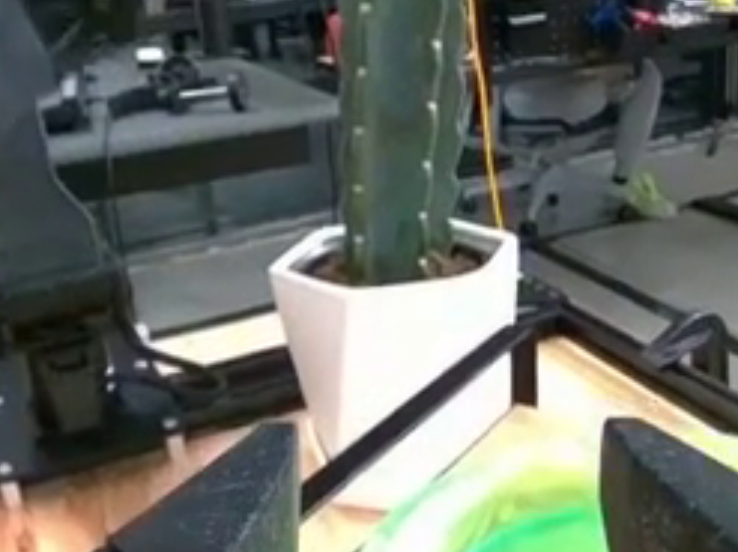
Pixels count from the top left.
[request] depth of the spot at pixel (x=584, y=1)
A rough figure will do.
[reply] around 244 cm
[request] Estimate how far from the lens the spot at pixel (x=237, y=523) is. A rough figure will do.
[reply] around 8 cm
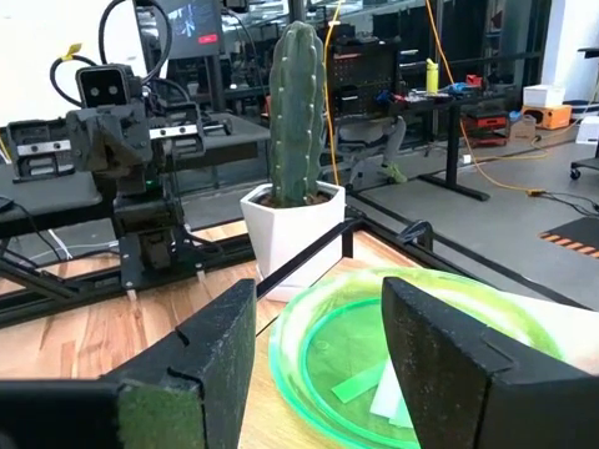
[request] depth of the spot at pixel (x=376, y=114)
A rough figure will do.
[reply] around 249 cm
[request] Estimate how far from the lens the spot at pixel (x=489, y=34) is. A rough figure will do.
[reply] around 471 cm
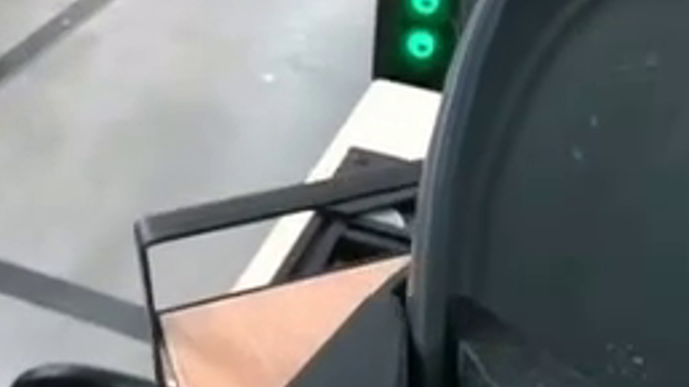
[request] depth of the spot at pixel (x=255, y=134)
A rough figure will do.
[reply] around 196 cm
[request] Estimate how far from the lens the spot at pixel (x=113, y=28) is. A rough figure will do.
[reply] around 232 cm
